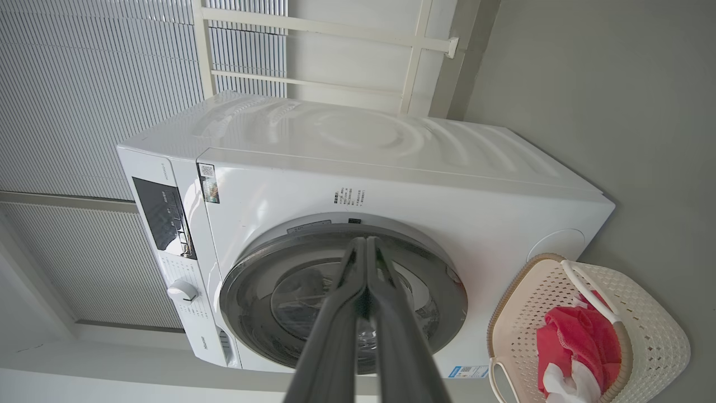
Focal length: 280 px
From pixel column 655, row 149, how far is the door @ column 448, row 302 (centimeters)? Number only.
39.6
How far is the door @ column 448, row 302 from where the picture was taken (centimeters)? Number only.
48.1
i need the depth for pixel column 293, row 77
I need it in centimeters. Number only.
109.9
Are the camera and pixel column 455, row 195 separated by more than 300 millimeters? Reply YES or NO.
YES
